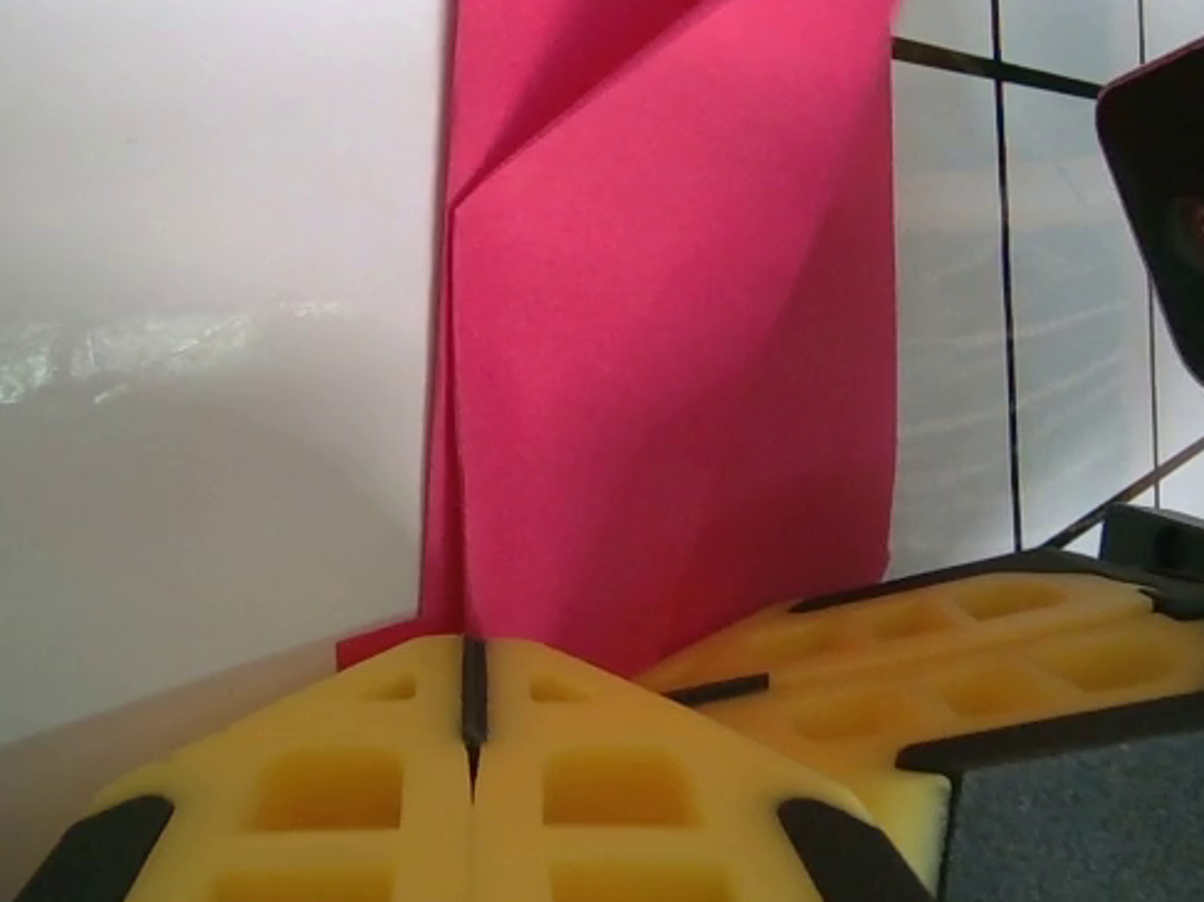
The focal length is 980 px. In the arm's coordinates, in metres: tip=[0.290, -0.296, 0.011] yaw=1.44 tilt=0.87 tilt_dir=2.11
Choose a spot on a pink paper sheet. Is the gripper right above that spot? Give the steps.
Pink paper sheet: at (666, 411)
Where the gripper would land: (441, 676)
Offset right in the picture ≈ 0.033 m
Offset up in the picture ≈ 0.026 m
Picture right, in the arm's axes = (cos(yaw), sin(yaw)) = (cos(1.44), sin(1.44)) = (0.130, 0.991)
Picture up, in the arm's axes = (-sin(yaw), cos(yaw)) = (-0.991, 0.130)
Move = offset right · picture right + offset up · picture up = 0.033 · (0.130, 0.991) + 0.026 · (-0.991, 0.130) = (-0.021, 0.036) m
Target = tip + move = (0.290, -0.296) + (-0.021, 0.036) = (0.269, -0.260) m
Distance to move = √((-0.021)² + 0.036²) = 0.042 m
Lined up (within 0.02 m)? 0.042 ≥ 0.02, so no
